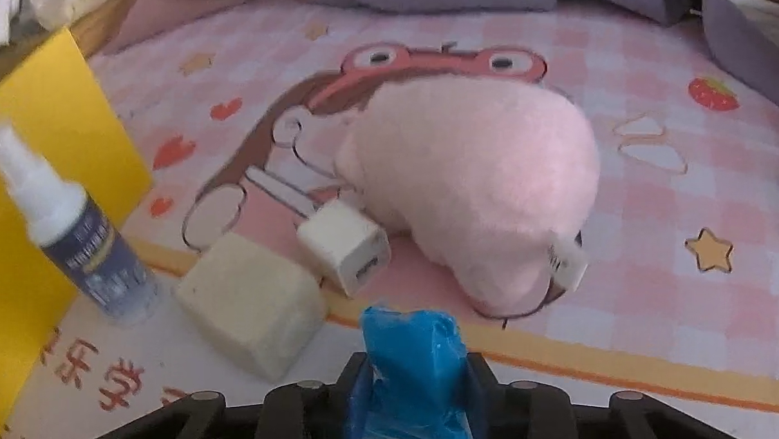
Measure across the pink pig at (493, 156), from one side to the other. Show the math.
True span ≈ 7.8 cm
Opposite edges: (417, 245), (551, 90)
Span in the image = √((551 − 417)² + (245 − 90)²) = 205 px
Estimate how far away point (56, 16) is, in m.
0.390
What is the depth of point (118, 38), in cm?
41.3
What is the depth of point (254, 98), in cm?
31.0
